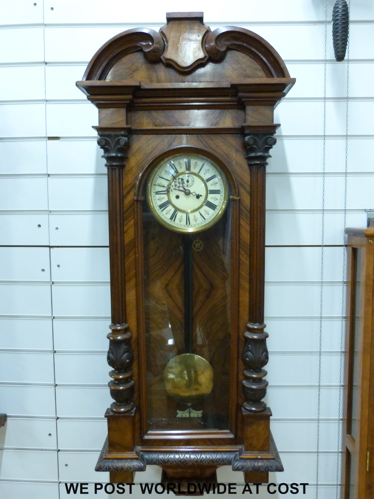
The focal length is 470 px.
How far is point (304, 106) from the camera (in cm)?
134.3
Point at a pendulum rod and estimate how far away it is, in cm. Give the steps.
Position in the image: (187, 294)
Opposite edges: (187, 234), (188, 353)
Span in the image = sqrt((188 - 187)^2 + (353 - 234)^2) = 119 px
Physical span: about 29.9 cm
Depth = focal length * physical span / span in the image = 470 * 29.9 / 119 = 118.1 cm
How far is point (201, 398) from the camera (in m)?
1.186
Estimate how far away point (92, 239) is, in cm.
137.9
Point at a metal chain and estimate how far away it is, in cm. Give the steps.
Position in the image: (342, 276)
Opposite edges: (335, 496), (349, 0)
Span in the image = sqrt((349 - 335)^2 + (496 - 0)^2) = 496 px
Physical span: about 146.9 cm
Depth = focal length * physical span / span in the image = 470 * 146.9 / 496 = 139.2 cm
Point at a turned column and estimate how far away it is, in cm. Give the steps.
Position in the image: (117, 275)
Opposite edges: (113, 133), (121, 411)
Span in the image = sqrt((121 - 113)^2 + (411 - 133)^2) = 278 px
Physical span: about 65.8 cm
Depth = focal length * physical span / span in the image = 470 * 65.8 / 278 = 111.2 cm
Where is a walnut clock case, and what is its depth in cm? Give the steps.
Position in the image: (188, 246)
Opposite edges: (185, 12), (188, 480)
Span in the image = sqrt((188 - 185)^2 + (480 - 12)^2) = 468 px
Physical span: about 111.5 cm
Depth = focal length * physical span / span in the image = 470 * 111.5 / 468 = 112.0 cm
